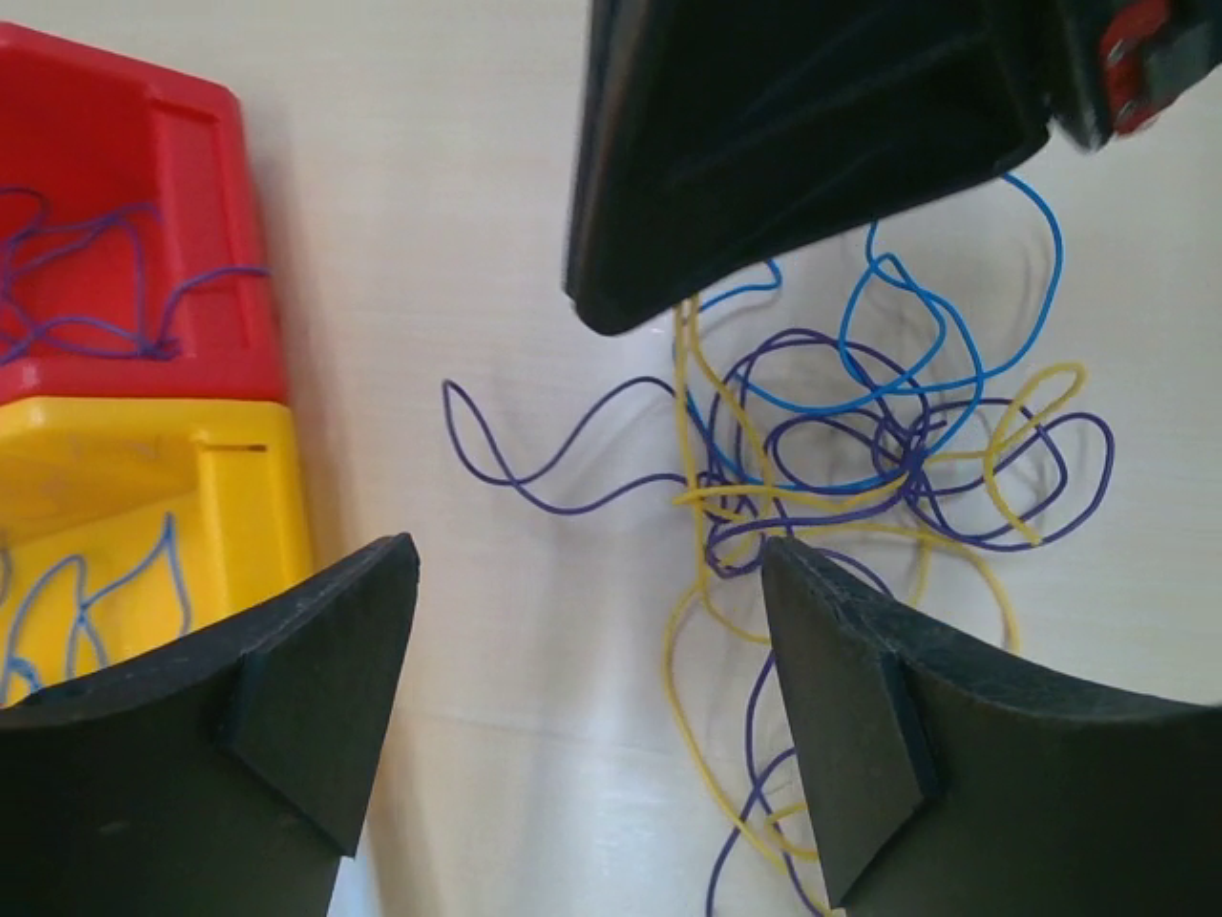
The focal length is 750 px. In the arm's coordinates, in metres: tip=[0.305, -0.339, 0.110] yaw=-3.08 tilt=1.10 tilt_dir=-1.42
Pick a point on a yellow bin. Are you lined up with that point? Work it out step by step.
Yellow bin: pixel (155, 516)
Going straight down, the gripper lands at: (654, 578)
Offset right in the image ≈ -0.178 m
Offset up in the image ≈ 0.024 m
Image right, in the arm's axes = (cos(yaw), sin(yaw)) = (cos(-3.08), sin(-3.08)) = (-0.998, -0.062)
Image up, in the arm's axes = (-sin(yaw), cos(yaw)) = (0.062, -0.998)
Move = offset right × image right + offset up × image up = -0.178 × (-0.998, -0.062) + 0.024 × (0.062, -0.998) = (0.179, -0.013) m
New position = tip + move = (0.305, -0.339) + (0.179, -0.013) = (0.484, -0.352) m
Distance to move = √(0.179² + (-0.013)²) = 0.179 m
Lined up (within 0.02 m)? 0.179 ≥ 0.02, so no
